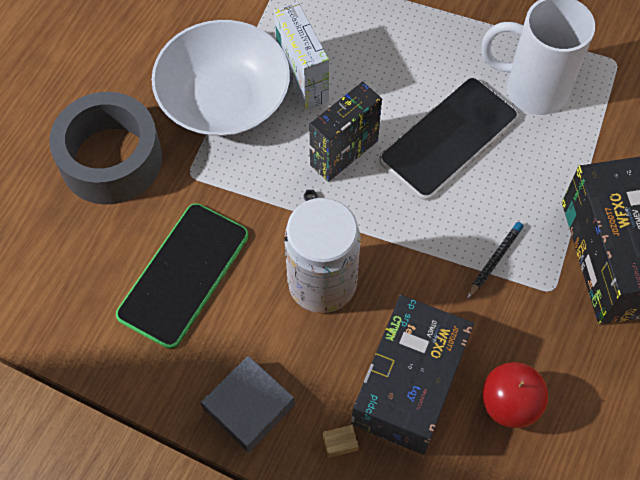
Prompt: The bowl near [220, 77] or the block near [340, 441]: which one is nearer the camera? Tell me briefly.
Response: I'd say the block.

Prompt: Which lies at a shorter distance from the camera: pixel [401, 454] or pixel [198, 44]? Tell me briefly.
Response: pixel [401, 454]

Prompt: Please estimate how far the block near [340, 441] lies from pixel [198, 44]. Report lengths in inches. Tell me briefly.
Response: Straight line: 18.2 in.

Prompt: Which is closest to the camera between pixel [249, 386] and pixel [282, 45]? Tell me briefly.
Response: Pixel [249, 386] is in front.

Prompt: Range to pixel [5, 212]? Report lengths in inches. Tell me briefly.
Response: Maybe 40.8 in.

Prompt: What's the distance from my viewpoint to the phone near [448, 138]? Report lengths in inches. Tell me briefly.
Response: About 41.9 in.

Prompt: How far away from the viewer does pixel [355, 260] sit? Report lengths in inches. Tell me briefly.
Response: Around 35.9 in.

